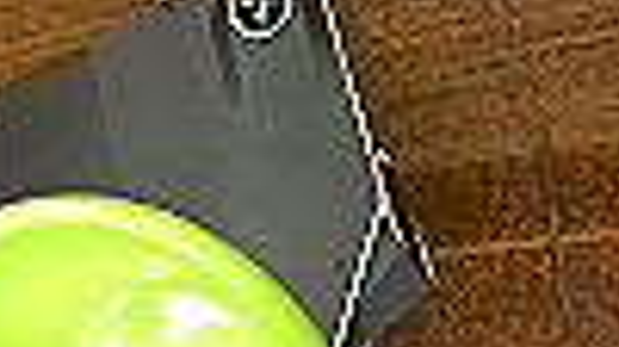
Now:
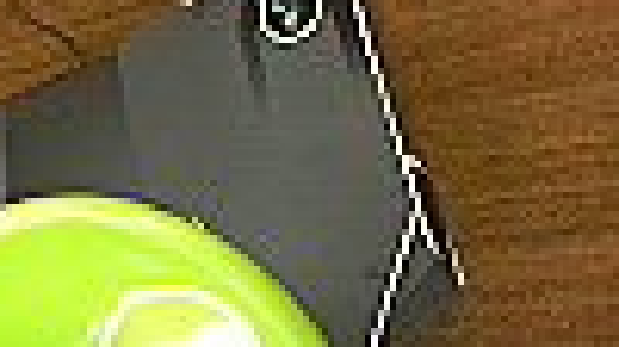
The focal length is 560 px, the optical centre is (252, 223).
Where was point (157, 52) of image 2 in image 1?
[132, 47]
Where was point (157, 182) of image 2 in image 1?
[133, 176]
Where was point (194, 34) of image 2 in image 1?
[168, 27]
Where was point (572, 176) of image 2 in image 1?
[538, 168]
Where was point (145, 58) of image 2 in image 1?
[120, 54]
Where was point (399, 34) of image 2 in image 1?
[372, 29]
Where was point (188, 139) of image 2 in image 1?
[163, 133]
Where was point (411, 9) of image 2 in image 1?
[383, 5]
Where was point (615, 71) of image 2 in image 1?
[579, 66]
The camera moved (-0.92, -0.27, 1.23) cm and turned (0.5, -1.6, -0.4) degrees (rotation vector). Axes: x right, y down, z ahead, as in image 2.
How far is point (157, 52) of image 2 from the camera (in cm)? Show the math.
Same point in image 1: (132, 47)
Lens distortion: small
Without the rotation = (132, 47) rotated by (-0.5, 1.6, 0.4) degrees = (150, 53)
Parallax in x = 150 - 157 = -7 px, too small to triangulate
Estimated depth ≈ 51.3 cm
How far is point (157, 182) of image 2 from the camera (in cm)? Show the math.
Same point in image 1: (133, 176)
Lens distortion: small
Without the rotation = (133, 176) rotated by (-0.5, 1.6, 0.4) degrees = (150, 180)
Parallax in x = 150 - 157 = -7 px, too small to triangulate
Estimated depth ≈ 50.7 cm
